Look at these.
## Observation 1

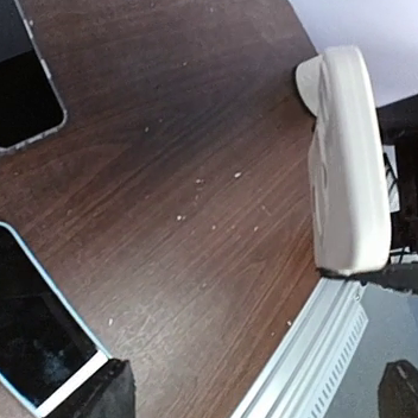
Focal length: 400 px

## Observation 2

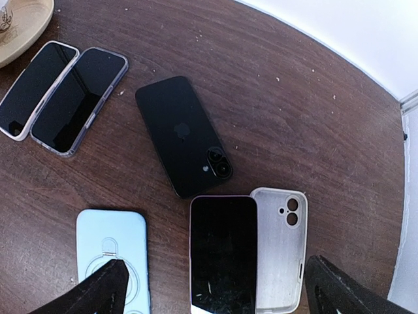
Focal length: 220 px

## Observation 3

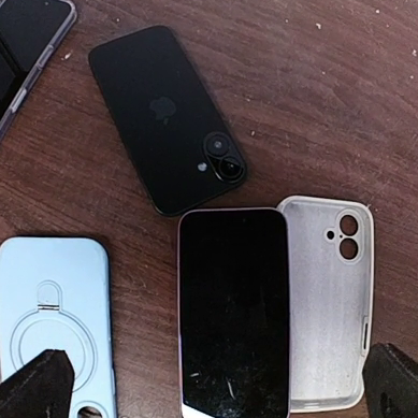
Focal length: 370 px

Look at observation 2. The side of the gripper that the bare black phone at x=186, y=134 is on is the left.
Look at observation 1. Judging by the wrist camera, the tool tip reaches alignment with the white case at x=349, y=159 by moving up.
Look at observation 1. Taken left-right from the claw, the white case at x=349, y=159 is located 26 millimetres to the right.
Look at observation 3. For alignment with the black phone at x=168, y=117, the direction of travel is left.
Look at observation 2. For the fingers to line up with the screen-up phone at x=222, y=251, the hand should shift 9 millimetres to the right.
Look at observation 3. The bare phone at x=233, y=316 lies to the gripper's right.
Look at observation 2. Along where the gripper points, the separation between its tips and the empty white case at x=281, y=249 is 110 millimetres.
